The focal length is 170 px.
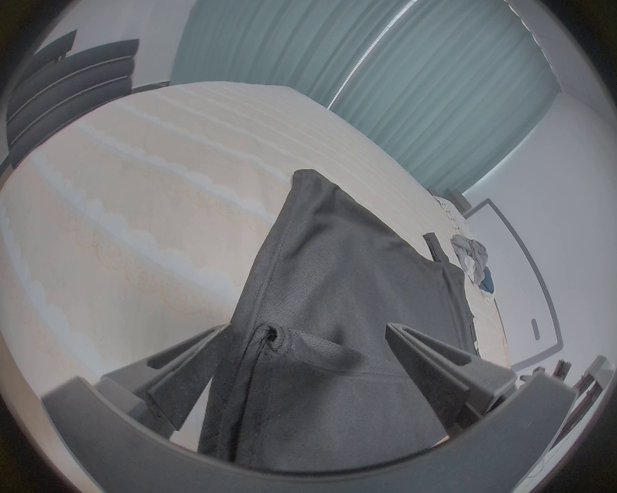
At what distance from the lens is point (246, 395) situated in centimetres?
7.3

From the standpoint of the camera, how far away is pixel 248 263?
12.0 centimetres

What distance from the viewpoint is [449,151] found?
3.865 feet

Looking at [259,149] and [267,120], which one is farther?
[267,120]

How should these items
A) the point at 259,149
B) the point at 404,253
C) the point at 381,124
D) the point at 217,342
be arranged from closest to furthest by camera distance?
the point at 217,342, the point at 259,149, the point at 404,253, the point at 381,124

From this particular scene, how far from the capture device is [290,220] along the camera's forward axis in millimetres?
159

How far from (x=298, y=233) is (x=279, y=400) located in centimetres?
12.9

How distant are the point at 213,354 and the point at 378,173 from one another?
582 millimetres

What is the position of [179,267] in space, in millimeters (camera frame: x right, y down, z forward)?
(-83, 14, 92)

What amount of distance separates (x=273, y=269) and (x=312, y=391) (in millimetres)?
89

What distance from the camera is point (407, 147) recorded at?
49.11 inches

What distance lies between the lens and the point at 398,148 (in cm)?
127.3

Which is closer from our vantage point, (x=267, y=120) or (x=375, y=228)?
(x=375, y=228)

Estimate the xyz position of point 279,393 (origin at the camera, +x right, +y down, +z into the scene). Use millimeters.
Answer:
(-17, 88, 79)

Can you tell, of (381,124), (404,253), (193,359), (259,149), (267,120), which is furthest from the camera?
(381,124)

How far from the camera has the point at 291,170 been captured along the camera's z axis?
222 millimetres

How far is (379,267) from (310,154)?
9.29 inches

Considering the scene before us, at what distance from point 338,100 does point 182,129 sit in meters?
1.43

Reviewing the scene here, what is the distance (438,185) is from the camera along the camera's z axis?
1.50m

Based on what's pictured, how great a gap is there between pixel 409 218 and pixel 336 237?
32.8cm

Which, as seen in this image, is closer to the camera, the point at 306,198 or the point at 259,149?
the point at 306,198

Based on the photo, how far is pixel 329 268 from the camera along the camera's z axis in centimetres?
15.2

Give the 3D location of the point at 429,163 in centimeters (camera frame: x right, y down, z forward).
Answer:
(121.0, -83.1, 132.1)
